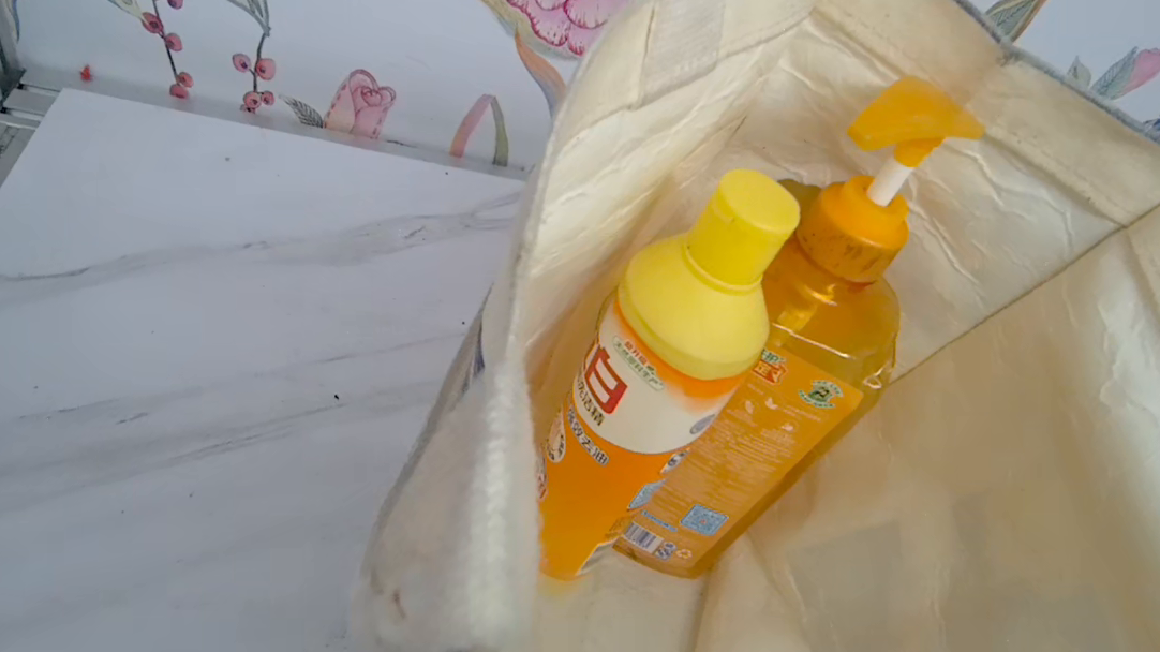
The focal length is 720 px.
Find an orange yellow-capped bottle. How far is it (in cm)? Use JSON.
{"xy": [678, 344], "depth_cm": 23.7}
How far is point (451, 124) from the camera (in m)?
0.60
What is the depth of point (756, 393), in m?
0.29
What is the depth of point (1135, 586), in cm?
22.2
